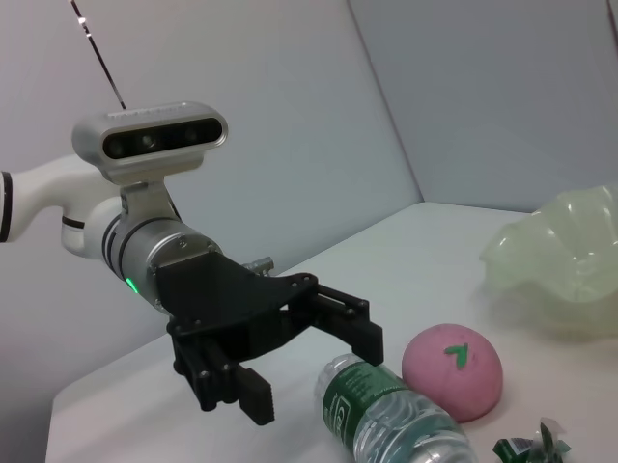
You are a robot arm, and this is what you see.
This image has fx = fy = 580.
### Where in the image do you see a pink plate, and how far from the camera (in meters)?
This photo doesn't show any pink plate.

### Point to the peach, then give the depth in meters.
(453, 372), 0.388 meters

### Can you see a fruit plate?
Yes.

